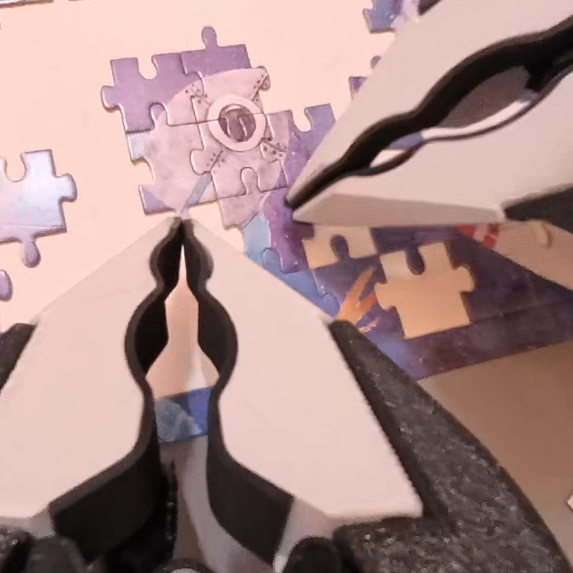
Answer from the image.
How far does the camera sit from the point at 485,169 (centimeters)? 13.3 centimeters
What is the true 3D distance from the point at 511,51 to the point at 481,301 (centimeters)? 9.6 centimeters
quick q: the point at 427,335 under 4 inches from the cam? No
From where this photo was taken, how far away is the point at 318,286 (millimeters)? 186 millimeters
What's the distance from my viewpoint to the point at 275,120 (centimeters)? 19.6 centimeters
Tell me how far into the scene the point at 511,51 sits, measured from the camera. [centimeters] 13.3 centimeters
